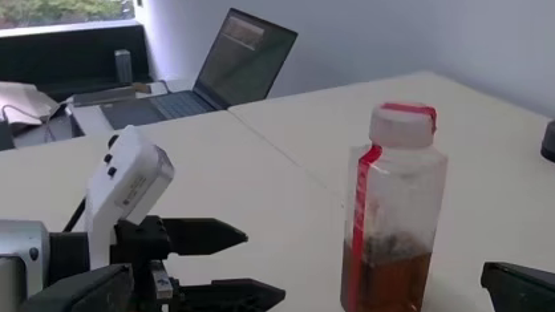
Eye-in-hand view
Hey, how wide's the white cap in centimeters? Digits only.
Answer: 2.5
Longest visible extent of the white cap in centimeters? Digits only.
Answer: 3.7
